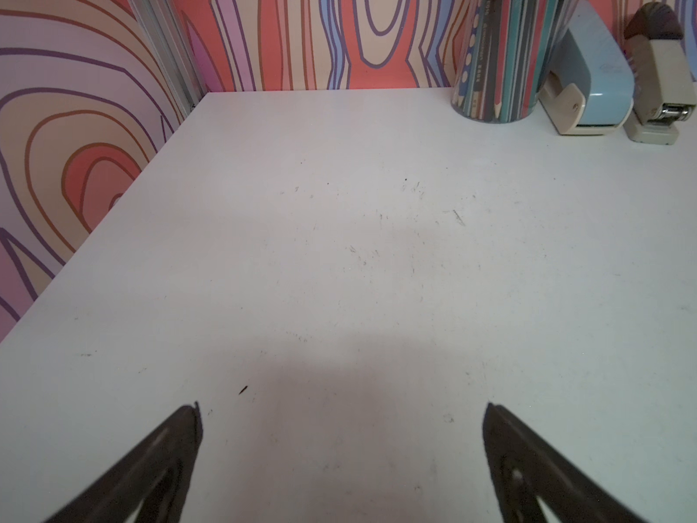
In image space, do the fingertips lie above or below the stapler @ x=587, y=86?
below
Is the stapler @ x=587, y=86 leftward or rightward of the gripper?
right
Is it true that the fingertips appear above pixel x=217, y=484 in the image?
yes
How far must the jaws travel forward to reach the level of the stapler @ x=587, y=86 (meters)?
0.220 meters
